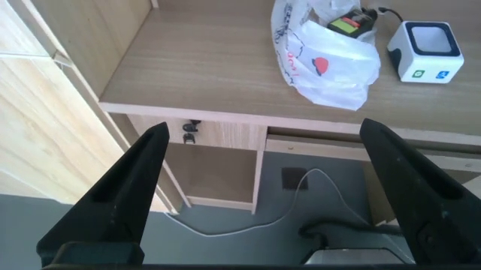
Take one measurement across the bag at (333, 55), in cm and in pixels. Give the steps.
Physical size ~ 15.5 cm
Edge pixels: (277, 55), (378, 55)
Apparent size = 378 - 277 = 101 px
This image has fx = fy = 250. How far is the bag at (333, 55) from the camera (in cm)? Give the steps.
Depth = focal length * physical size / apparent size = 250 * 15.5 / 101 = 38.4 cm
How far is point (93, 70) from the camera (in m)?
0.430
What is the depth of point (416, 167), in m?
0.094
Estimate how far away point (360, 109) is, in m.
0.442
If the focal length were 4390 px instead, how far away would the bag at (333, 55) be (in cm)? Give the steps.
Depth = focal length * physical size / apparent size = 4390 * 15.5 / 101 = 673.7 cm
